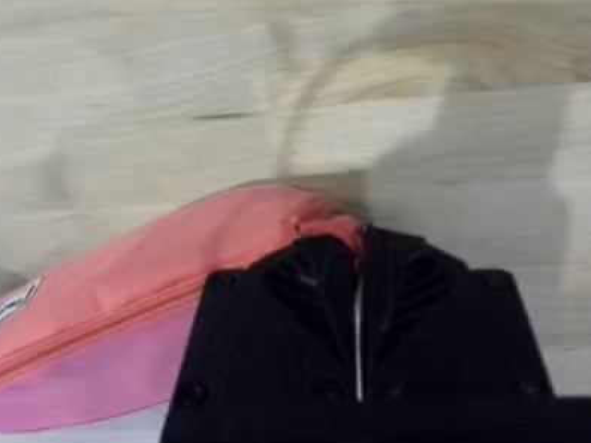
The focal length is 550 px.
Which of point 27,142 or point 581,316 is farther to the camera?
point 27,142

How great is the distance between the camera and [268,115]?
11.60 inches

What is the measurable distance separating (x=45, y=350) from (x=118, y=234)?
10.0 centimetres

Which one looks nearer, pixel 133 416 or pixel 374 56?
pixel 374 56

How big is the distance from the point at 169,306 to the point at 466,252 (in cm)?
15.2

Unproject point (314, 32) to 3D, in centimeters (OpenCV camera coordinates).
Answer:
(1.0, -9.8, 28.1)

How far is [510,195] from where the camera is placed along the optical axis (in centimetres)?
27.3

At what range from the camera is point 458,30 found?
10.44 inches

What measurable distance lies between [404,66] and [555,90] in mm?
77

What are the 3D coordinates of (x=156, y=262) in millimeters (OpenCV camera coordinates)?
(-58, 17, 239)

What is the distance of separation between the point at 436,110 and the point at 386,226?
6.7 cm

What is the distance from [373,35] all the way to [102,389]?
0.724 ft

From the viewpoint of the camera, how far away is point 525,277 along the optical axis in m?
0.279

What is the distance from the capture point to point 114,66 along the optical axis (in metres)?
0.309

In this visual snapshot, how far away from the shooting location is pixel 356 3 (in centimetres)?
27.4

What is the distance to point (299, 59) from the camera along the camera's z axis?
28.5 cm

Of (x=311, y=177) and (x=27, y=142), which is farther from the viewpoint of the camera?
(x=27, y=142)

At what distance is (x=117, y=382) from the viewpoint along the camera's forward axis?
0.276m

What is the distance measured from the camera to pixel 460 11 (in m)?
0.263

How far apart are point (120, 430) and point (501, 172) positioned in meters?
0.272

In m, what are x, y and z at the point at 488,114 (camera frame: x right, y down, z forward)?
(0.098, -0.055, 0.269)
